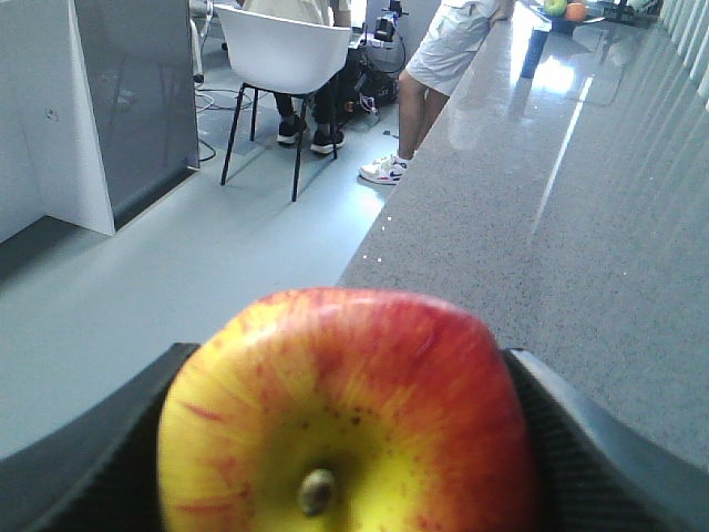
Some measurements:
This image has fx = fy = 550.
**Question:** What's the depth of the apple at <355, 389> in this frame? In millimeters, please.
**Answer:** 90 millimetres

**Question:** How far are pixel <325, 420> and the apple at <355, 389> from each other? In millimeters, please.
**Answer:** 7 millimetres

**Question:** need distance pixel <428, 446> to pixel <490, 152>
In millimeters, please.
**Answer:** 1145 millimetres

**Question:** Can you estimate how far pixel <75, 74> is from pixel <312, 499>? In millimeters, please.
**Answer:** 2053 millimetres

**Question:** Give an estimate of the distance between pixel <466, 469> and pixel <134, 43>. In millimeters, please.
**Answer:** 2250 millimetres

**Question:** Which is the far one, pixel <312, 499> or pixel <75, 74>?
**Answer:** pixel <75, 74>

